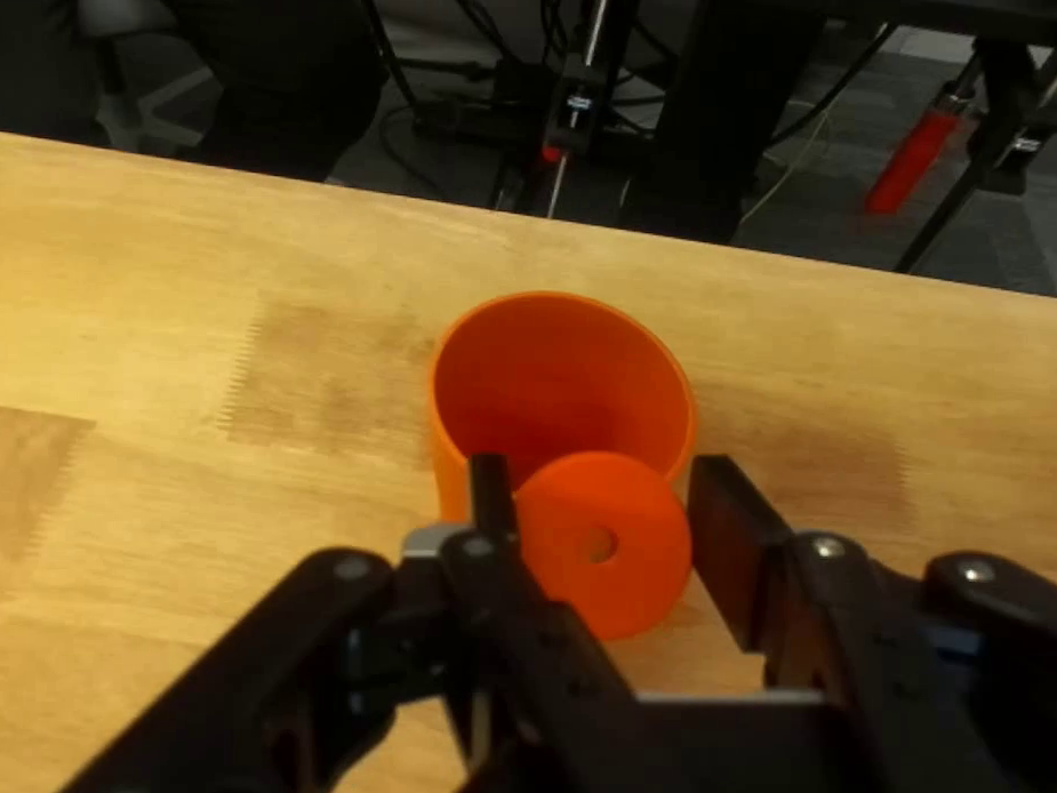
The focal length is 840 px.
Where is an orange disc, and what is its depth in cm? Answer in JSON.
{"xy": [598, 507], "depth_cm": 16.2}
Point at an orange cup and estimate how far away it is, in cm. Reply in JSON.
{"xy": [558, 382], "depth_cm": 28.3}
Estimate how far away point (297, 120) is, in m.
0.963
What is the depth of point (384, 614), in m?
0.116
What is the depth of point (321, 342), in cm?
34.6
